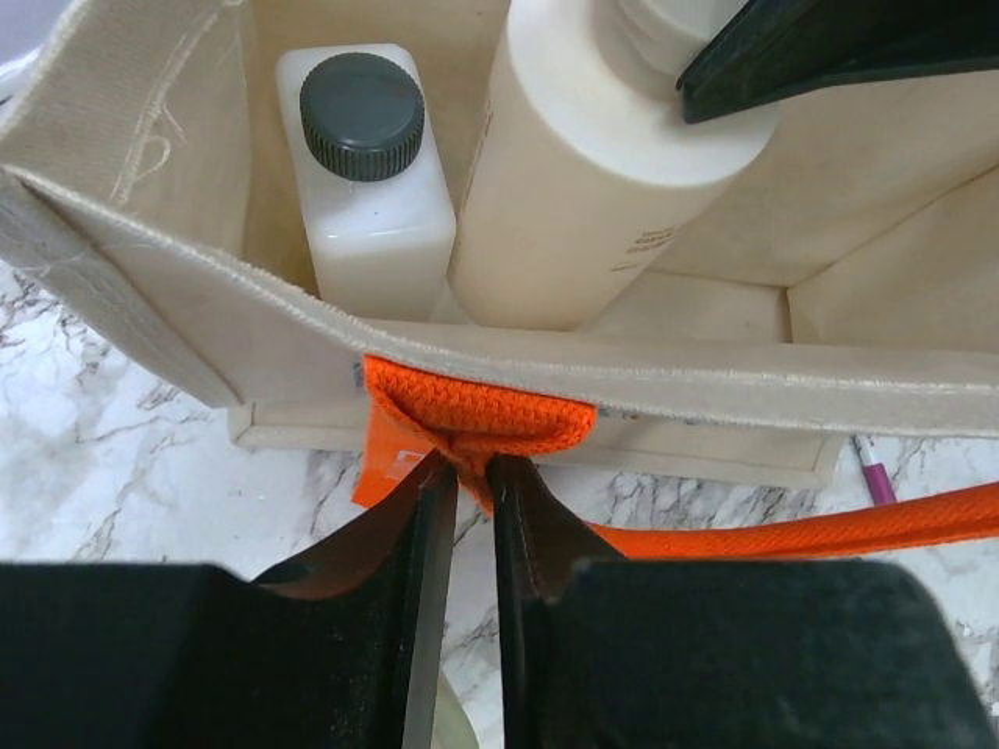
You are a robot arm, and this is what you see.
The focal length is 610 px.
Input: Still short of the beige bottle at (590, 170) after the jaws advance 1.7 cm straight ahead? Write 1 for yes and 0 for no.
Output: 1
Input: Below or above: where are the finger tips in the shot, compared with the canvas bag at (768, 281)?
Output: below
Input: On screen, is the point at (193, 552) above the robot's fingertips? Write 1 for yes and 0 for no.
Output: 0
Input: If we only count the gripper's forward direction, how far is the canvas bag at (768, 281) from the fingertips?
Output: 203 mm
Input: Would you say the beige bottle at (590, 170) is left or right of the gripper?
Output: right
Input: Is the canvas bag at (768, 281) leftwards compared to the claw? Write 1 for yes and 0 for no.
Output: 0
